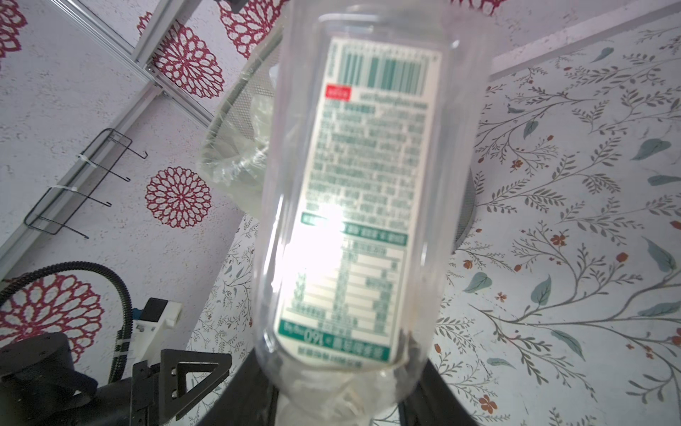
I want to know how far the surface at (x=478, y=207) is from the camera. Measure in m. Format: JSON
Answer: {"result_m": 0.34}
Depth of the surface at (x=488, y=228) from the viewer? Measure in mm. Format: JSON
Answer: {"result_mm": 319}
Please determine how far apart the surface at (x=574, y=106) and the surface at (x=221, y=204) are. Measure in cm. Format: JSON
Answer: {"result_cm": 86}
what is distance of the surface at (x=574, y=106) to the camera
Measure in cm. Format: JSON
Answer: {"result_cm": 33}
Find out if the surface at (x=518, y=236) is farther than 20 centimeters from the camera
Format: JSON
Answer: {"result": true}
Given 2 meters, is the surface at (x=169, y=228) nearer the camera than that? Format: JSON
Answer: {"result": true}
